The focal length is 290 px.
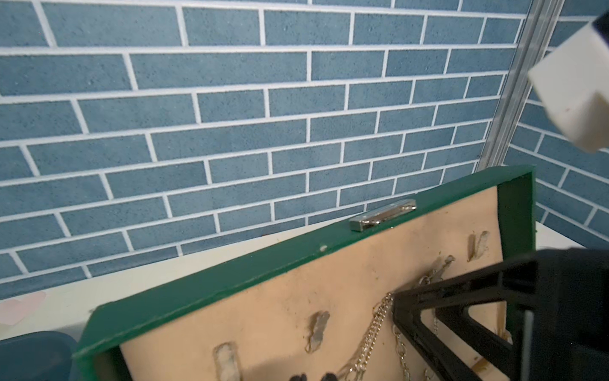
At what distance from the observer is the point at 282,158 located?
45.0cm

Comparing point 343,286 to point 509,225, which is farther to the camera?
point 509,225

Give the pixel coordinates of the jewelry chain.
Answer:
(368, 345)

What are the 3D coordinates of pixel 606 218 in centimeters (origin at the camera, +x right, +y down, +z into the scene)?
(49.2, 4.4, 44.9)

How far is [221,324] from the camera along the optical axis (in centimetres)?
8.8

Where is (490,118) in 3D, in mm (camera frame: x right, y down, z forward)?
(379, -134, 583)

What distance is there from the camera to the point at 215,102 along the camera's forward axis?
37.9 centimetres

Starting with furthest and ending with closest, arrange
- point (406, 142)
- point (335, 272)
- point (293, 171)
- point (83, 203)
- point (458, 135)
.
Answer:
point (458, 135) → point (406, 142) → point (293, 171) → point (83, 203) → point (335, 272)

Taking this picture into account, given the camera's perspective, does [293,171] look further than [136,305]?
Yes

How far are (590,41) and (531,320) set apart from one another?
74 mm

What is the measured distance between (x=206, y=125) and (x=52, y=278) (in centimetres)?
27.8

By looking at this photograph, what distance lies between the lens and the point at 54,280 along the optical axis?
382 mm

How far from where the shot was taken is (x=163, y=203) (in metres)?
0.403

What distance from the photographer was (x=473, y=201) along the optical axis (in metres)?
0.143

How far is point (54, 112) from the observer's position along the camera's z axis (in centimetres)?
31.7

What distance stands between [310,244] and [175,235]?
1.254 ft

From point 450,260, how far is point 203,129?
337 mm

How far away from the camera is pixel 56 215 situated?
35.5 centimetres
